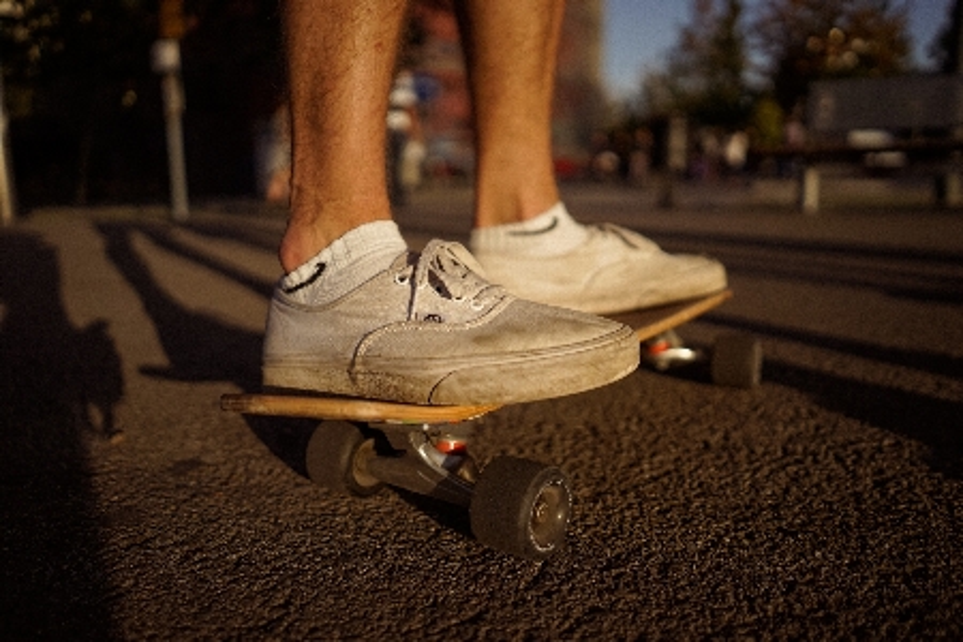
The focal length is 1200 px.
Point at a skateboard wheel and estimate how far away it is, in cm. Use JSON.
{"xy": [521, 508], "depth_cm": 79.1}
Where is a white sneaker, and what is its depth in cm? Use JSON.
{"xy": [439, 337], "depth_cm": 85.4}
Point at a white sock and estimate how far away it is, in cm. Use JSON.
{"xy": [345, 264], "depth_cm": 90.4}
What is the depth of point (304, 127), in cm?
91.7
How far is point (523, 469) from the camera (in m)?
0.812
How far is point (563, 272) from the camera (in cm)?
106.3
